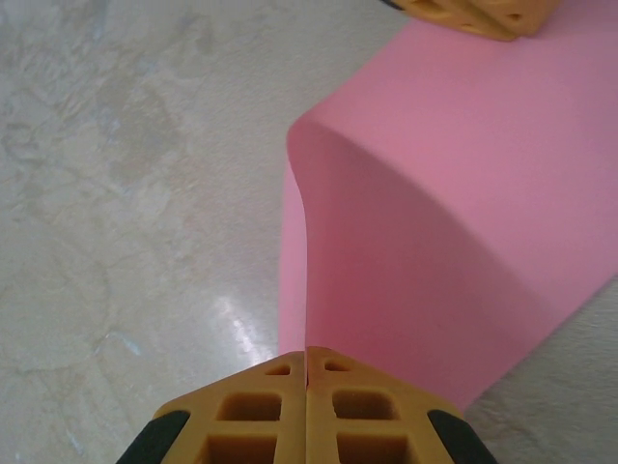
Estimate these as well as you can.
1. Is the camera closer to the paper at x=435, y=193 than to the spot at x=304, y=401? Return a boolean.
False
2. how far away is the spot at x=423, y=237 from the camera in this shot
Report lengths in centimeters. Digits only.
11.9
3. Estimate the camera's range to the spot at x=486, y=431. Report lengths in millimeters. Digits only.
100
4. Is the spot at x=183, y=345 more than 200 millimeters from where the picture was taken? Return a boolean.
False
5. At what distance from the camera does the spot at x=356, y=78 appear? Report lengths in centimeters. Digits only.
13.8
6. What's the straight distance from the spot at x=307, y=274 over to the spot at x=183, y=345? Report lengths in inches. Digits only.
2.2
